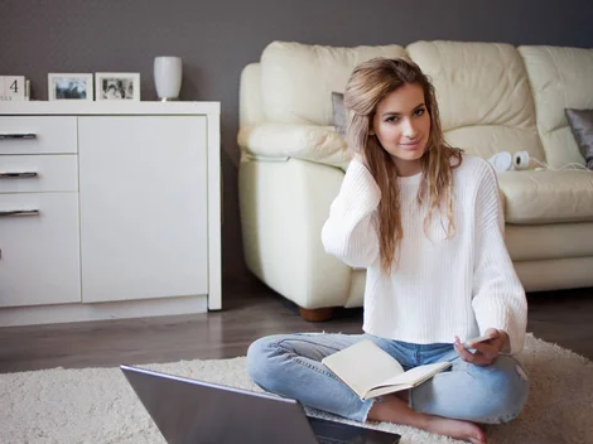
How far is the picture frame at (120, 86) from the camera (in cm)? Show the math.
Opposite edges: (94, 86), (140, 86)
True size ≈ 17.2 cm
Size in the image = 140 - 94 = 46 px
Focal length ≈ 840 px
Depth = focal length · true size / size in the image = 840 · 17.2 / 46 = 314.1 cm
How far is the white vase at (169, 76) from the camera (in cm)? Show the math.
Opposite edges: (165, 56), (165, 101)
True size ≈ 17.3 cm
Size in the image = 101 - 56 = 45 px
Depth = focal length · true size / size in the image = 840 · 17.3 / 45 = 322.9 cm
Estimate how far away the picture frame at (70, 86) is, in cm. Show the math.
Opposite edges: (47, 86), (93, 86)
True size ≈ 17.0 cm
Size in the image = 93 - 47 = 46 px
Depth = focal length · true size / size in the image = 840 · 17.0 / 46 = 310.4 cm
